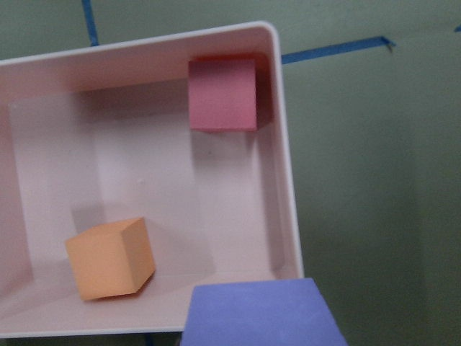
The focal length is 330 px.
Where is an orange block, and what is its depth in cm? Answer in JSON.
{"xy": [112, 263], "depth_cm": 32.4}
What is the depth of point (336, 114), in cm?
35.1
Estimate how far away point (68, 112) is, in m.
0.382
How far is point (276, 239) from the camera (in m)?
0.365
